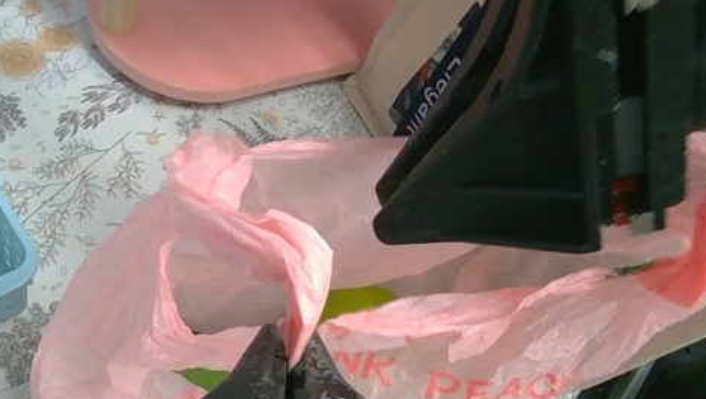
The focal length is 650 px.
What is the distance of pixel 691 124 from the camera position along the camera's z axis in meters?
0.196

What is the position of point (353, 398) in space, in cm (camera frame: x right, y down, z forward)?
(0.0, 3.0, 9.6)

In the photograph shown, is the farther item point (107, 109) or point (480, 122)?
point (107, 109)

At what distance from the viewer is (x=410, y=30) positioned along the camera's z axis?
0.560 metres

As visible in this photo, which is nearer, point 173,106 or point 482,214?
point 482,214

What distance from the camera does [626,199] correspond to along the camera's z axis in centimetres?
21.4

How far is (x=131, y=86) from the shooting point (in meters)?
0.543

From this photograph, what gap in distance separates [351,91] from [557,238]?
16.74 inches

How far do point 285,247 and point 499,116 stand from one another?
10.2 centimetres

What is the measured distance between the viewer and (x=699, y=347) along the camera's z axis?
0.563 meters

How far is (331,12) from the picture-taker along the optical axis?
635 mm

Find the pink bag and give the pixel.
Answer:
(500,330)

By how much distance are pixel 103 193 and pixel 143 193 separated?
0.031 metres

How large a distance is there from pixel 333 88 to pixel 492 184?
0.424 meters

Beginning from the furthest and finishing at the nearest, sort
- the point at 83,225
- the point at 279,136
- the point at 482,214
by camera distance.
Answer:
the point at 279,136
the point at 83,225
the point at 482,214

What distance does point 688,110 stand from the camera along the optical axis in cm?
18.6

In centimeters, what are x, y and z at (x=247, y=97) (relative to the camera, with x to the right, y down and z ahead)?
(-9.5, -9.1, 58.4)

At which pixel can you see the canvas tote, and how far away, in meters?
[420, 39], 0.552 meters

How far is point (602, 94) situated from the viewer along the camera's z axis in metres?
0.185
